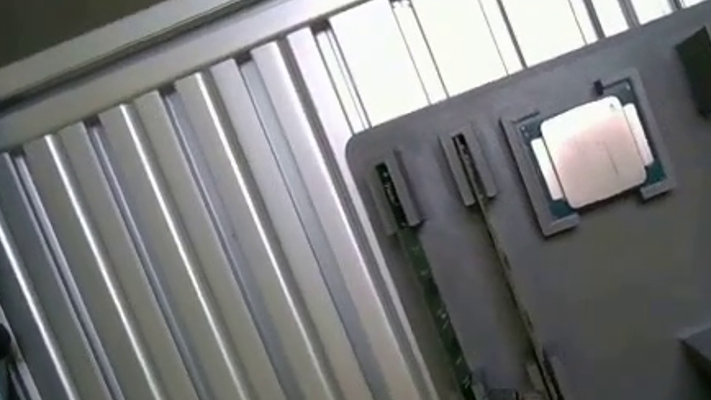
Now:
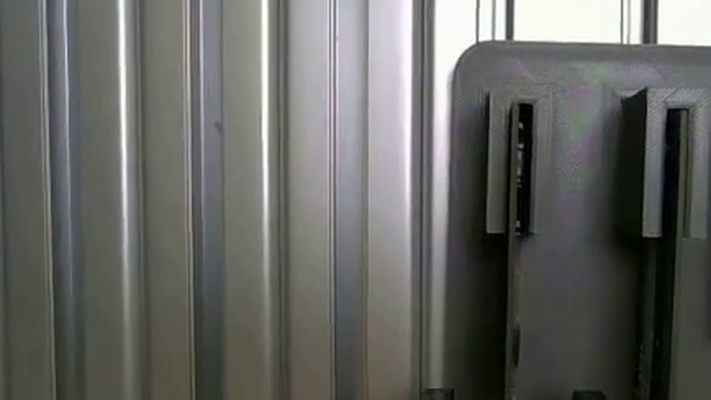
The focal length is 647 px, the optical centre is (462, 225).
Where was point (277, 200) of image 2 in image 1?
[281, 262]
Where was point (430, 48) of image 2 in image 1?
[329, 147]
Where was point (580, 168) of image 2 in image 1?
[432, 179]
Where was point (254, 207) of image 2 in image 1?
[270, 270]
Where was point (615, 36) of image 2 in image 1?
[424, 101]
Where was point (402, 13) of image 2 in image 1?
[306, 135]
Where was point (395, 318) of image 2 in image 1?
[369, 300]
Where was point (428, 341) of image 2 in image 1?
[392, 305]
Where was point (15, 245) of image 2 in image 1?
[151, 342]
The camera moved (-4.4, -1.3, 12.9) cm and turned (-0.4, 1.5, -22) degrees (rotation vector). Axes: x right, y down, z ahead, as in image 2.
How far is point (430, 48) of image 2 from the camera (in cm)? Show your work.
Same point in image 1: (329, 147)
Lens distortion: small
With the camera's turn undone = (329, 147) rotated by (0.4, -1.5, 22) degrees = (352, 94)
Disparity in x = 352 - 430 = -78 px
Pixels from centre = 352 - 462 = -110 px
Depth = (focal length * move right - pixels from centre * move ahead) / disparity = (647 * (-4.4) - (-110) * 12.9) / (-78) = (-2846.8 - (-1419)) / (-78) = -1427.8 / (-78) = 18.3 cm
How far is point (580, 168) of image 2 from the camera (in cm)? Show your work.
Same point in image 1: (432, 179)
Lens distortion: small
With the camera's turn undone = (432, 179) rotated by (0.4, -1.5, 22) degrees = (436, 163)
Disparity in x = 436 - 580 = -144 px
Pixels from centre = 436 - 462 = -26 px
Depth = (focal length * move right - pixels from centre * move ahead) / disparity = (647 * (-4.4) - (-26) * 12.9) / (-144) = (-2846.8 - (-335.4)) / (-144) = -2511.4 / (-144) = 17.4 cm
